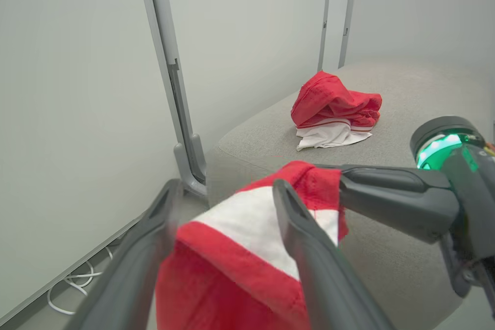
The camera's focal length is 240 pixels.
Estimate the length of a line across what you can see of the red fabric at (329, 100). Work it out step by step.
Actual span ~ 16.9 cm
Edges: (296, 99), (381, 102)
Apparent span = sqrt((381 - 296)**2 + (102 - 99)**2) = 85 px
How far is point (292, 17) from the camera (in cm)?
108.6
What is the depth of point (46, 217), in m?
0.555
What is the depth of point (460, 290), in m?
0.104
